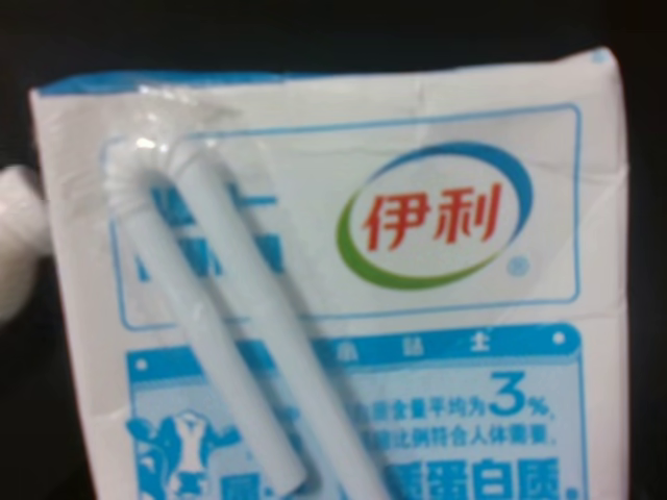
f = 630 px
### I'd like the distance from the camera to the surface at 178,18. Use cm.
The depth is 34.4 cm.

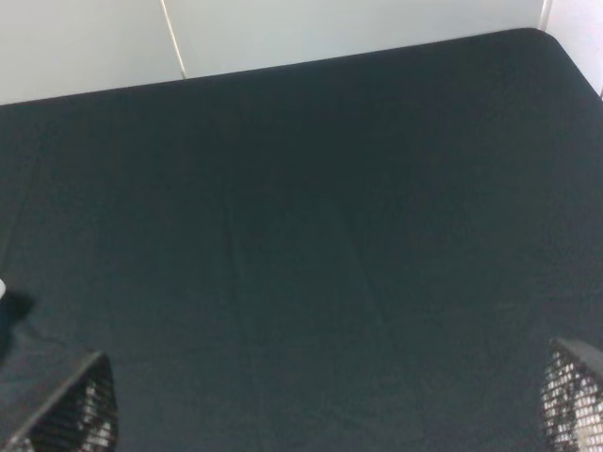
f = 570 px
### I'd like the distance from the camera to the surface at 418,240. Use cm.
The depth is 46.3 cm.

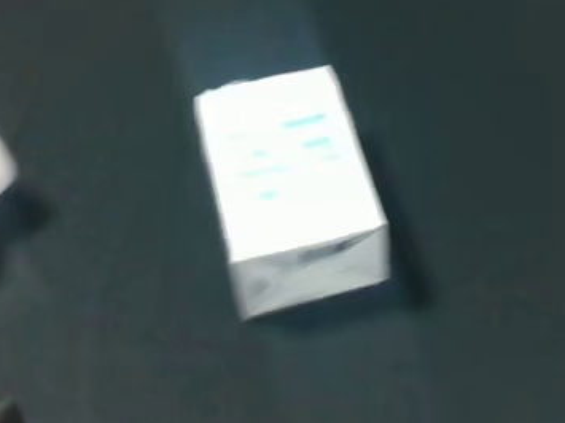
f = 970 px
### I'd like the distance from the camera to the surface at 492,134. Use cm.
The depth is 49.7 cm.

